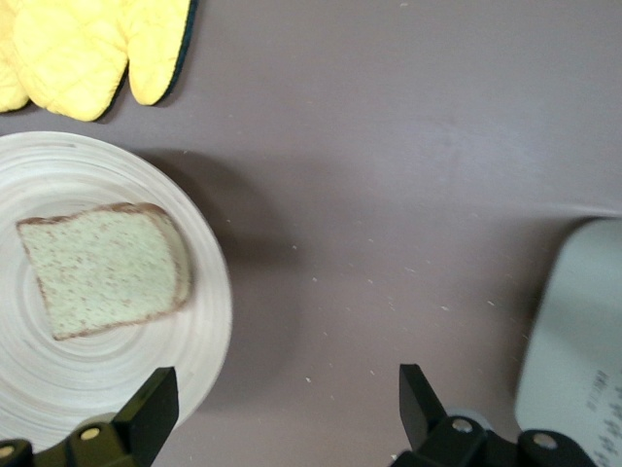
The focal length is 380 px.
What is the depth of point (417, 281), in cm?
40.1
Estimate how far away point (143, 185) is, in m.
0.36
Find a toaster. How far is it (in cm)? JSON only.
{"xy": [577, 341], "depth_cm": 31.4}
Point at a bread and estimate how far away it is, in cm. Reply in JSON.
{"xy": [103, 281], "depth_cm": 36.4}
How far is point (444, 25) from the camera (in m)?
0.35
